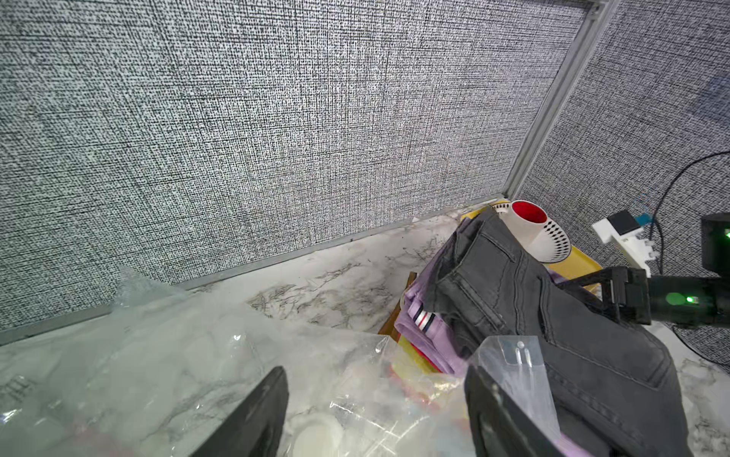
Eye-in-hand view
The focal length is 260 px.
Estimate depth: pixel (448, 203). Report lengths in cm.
75.6 cm
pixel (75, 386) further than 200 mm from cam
Yes
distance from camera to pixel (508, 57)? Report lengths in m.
0.550 m
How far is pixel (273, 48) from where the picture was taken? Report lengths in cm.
36.1 cm
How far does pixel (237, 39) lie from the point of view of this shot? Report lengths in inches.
13.3 in
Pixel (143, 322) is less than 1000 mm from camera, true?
Yes
